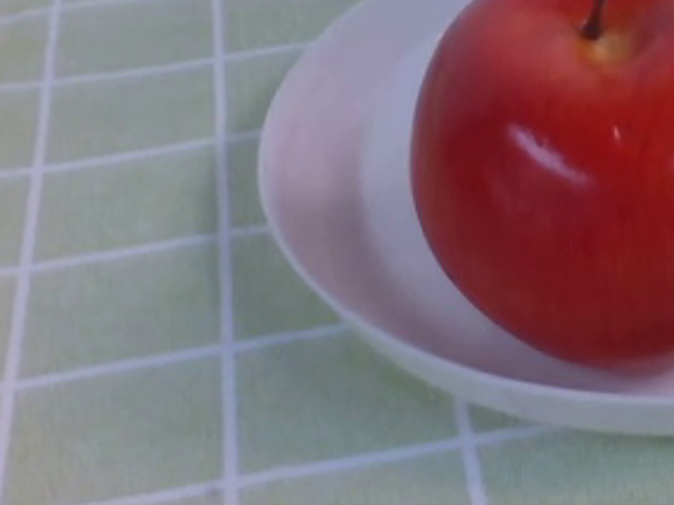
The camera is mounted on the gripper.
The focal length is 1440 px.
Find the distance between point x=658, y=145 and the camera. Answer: 24.1 centimeters
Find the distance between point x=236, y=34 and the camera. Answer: 42.1 centimeters
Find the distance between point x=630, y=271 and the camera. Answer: 24.7 centimeters
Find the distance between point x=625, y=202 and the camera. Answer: 24.2 centimeters
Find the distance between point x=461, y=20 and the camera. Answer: 27.7 centimeters
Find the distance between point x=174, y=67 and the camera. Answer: 41.3 centimeters
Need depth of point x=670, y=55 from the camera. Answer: 24.9 centimeters
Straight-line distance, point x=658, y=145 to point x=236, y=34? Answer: 20.3 centimeters
